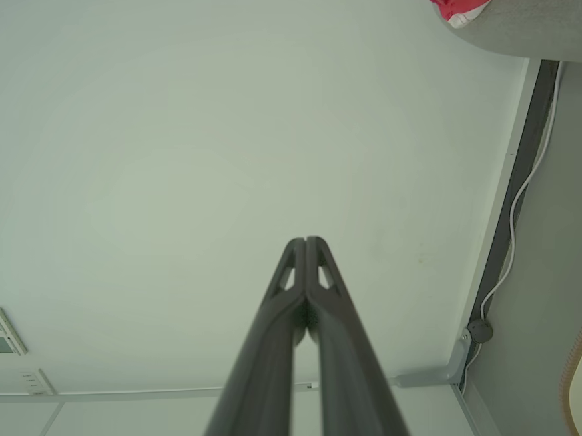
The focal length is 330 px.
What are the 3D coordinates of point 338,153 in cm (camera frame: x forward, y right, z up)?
(61.9, 9.0, 12.1)

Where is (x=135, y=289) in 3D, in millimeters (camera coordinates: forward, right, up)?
(752, -354, -162)

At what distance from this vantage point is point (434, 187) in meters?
0.65

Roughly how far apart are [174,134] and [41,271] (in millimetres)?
457

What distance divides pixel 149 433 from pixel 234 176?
0.70 metres

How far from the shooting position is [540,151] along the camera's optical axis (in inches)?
23.19

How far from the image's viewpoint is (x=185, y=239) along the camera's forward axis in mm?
694

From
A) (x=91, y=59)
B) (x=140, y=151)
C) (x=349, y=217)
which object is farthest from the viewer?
(x=349, y=217)

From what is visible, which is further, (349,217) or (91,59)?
(349,217)

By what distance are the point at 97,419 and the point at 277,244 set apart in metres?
0.70

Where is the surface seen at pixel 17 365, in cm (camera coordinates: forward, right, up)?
(86.6, -73.9, -39.7)

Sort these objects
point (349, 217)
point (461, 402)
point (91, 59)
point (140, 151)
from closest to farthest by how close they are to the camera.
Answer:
point (91, 59) → point (140, 151) → point (349, 217) → point (461, 402)

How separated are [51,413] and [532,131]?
1.33 metres

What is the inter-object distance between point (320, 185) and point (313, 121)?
0.12 metres

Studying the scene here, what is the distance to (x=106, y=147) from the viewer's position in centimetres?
59.9

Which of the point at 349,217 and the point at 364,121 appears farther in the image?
the point at 349,217

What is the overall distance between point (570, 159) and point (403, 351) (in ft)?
1.95

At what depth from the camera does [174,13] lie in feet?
1.65

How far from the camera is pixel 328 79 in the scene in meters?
0.56

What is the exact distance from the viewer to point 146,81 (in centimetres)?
54.8

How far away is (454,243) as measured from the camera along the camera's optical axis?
716 millimetres

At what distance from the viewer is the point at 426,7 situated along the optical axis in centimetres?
50.5

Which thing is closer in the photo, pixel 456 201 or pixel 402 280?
pixel 456 201
